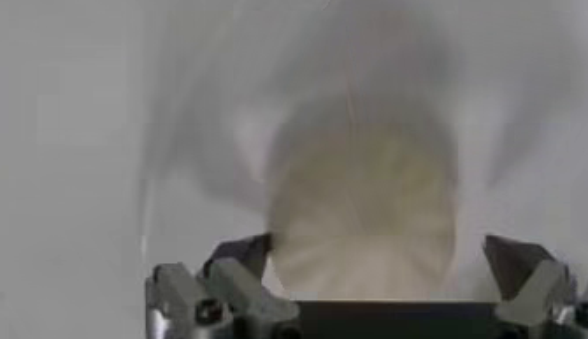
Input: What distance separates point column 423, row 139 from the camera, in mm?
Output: 254
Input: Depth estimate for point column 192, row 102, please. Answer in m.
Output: 0.24
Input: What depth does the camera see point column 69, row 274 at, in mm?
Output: 265
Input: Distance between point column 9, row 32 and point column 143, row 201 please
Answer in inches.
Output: 4
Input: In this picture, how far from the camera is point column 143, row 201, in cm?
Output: 26
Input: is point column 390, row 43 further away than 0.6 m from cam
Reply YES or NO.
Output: NO
